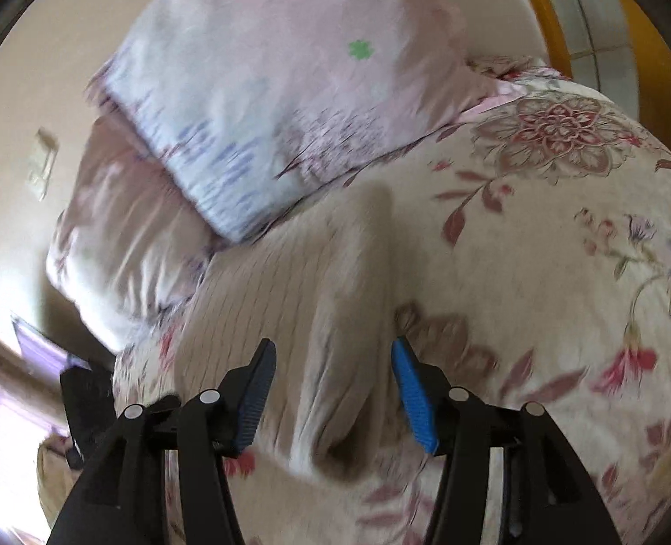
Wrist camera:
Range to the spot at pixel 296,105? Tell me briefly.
Relative to the camera, the spot at pixel 296,105 sits at a depth of 24.3 centimetres.
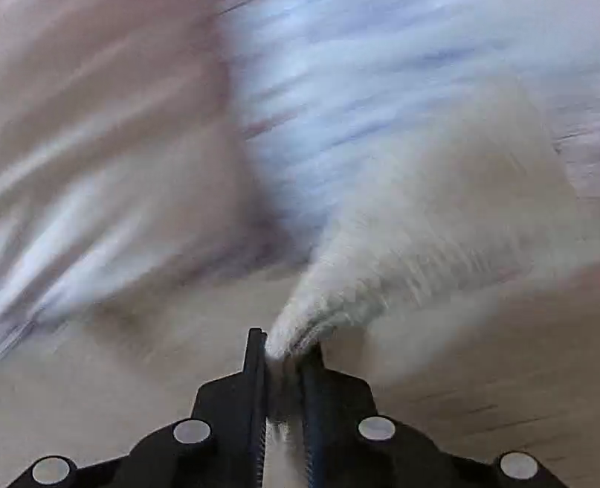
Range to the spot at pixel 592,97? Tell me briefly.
Relative to the camera, the spot at pixel 592,97 sits at a depth of 22.7 centimetres.
